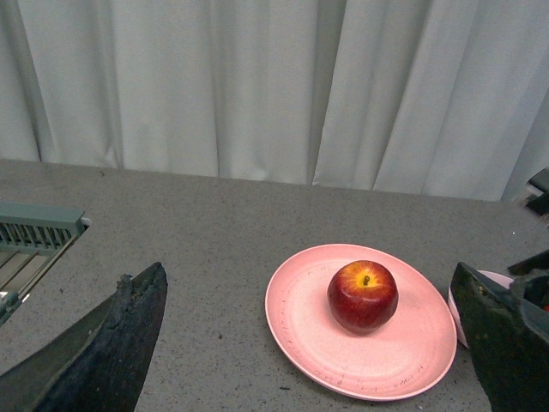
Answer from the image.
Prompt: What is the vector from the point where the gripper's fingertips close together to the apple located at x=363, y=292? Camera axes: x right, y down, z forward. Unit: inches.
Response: (3.5, 2.8, 10.8)

